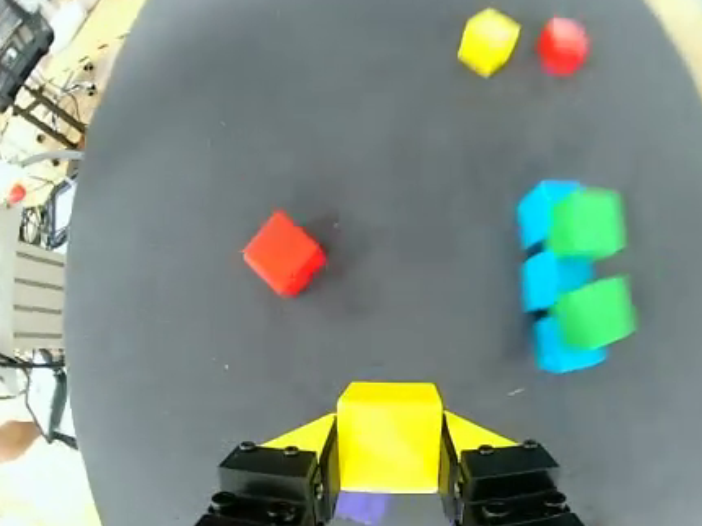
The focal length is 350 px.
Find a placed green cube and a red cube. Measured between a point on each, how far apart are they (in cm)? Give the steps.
Placed green cube: pixel (595, 313), depth: about 14.7 cm
Red cube: pixel (280, 254), depth: about 16.7 cm
Gap in the image plane: about 15.7 cm
Depth gap = 16.7 - 14.7 = 2.0 cm
Total distance = sqrt(gap in the image plane^2 + depth gap^2) = sqrt(15.7^2 + 2.0^2) = 15.8 cm
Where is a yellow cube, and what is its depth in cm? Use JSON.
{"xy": [491, 35], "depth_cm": 18.9}
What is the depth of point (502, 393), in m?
0.197
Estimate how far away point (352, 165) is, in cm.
20.5
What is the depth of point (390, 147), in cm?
20.7
